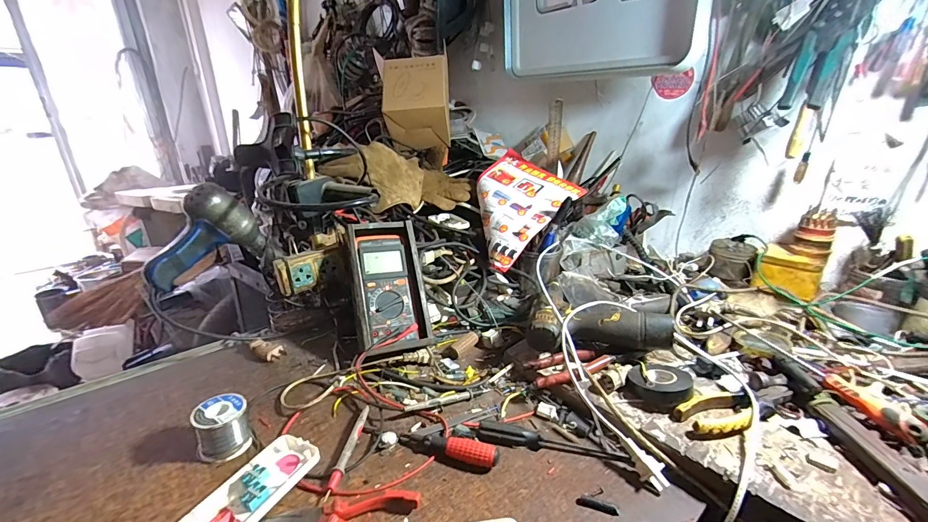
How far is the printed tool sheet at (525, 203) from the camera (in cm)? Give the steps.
Edges: (490, 267), (577, 184)
Actual span parallel to the image plane ≈ 25.3 cm
Apparent span = √((577 − 490)² + (267 − 184)²) = 120 px
Focal length ≈ 400 px
Distance from the camera = focal length × actual span / apparent span = 400 × 25.3 / 120 = 84.3 cm
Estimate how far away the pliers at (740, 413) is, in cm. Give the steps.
Edges: (670, 416), (792, 398)
Actual span parallel to the image plane ≈ 14.7 cm
Apparent span = √((792 − 670)² + (416 − 398)²) = 123 px
Distance from the camera = focal length × actual span / apparent span = 400 × 14.7 / 123 = 47.8 cm
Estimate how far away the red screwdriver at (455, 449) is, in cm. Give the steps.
Edges: (401, 435), (497, 461)
Actual span parallel to the image plane ≈ 11.1 cm
Apparent span = √((497 − 401)² + (461 − 435)²) = 99 px
Distance from the camera = focal length × actual span / apparent span = 400 × 11.1 / 99 = 44.8 cm
